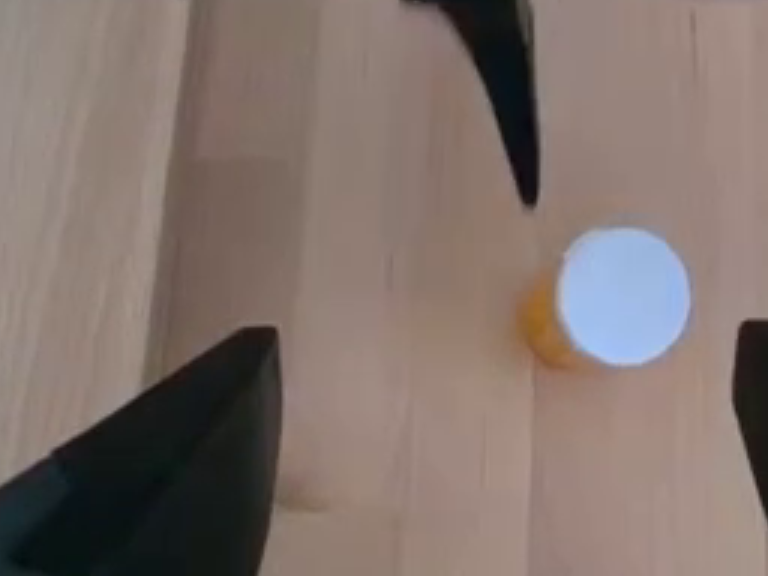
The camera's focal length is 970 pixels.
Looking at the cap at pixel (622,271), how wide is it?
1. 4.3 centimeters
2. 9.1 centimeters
1.
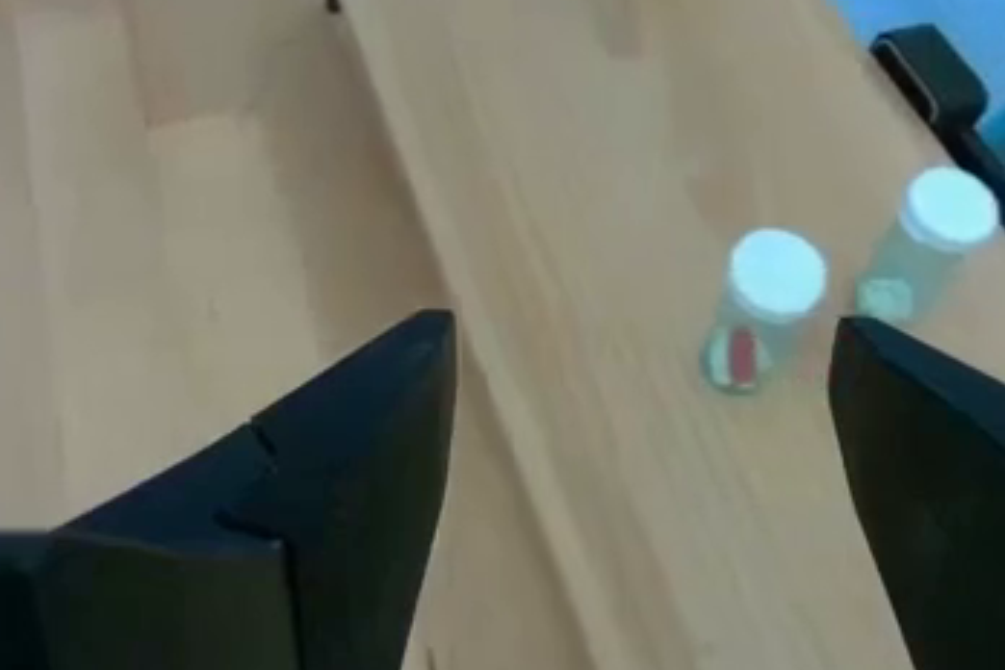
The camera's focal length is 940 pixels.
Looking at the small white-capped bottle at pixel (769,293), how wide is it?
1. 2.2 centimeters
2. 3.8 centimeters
1.
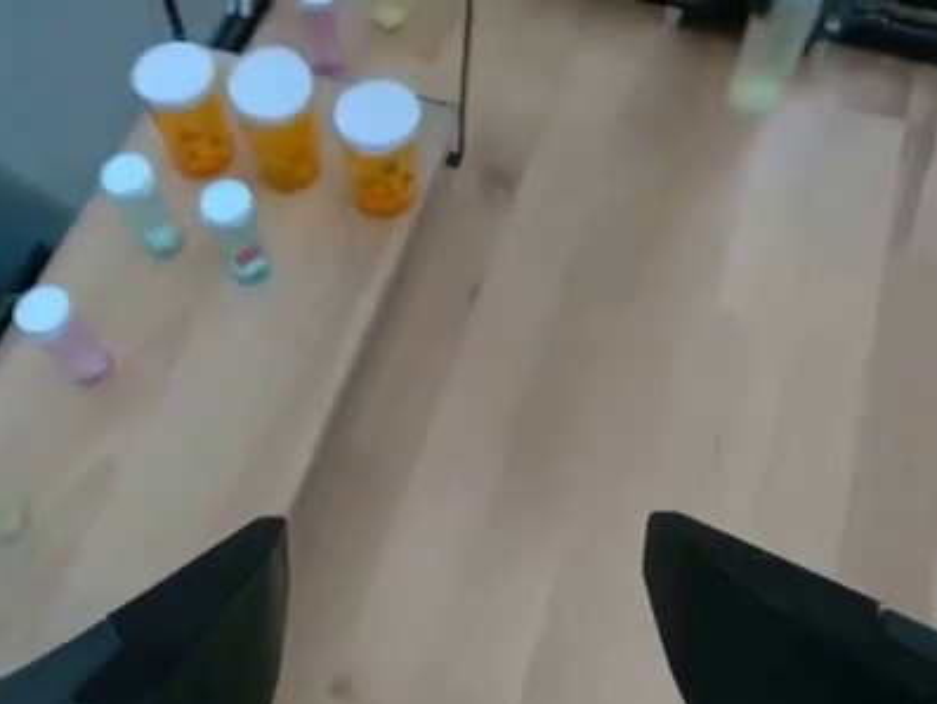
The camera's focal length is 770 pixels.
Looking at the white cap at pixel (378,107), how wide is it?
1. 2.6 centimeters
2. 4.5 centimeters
2.
